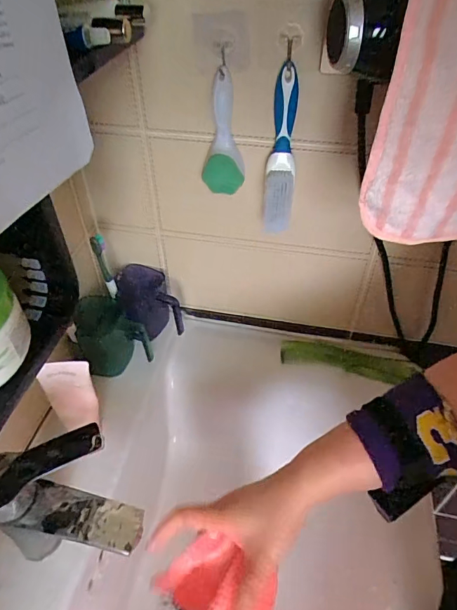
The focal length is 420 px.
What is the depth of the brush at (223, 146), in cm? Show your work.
Opposite edges: (223, 64), (223, 194)
Actual size across the view ≈ 14.8 cm
Size in the image = 194 - 64 = 130 px
Distance = focal length * actual size / size in the image = 420 * 14.8 / 130 = 47.8 cm
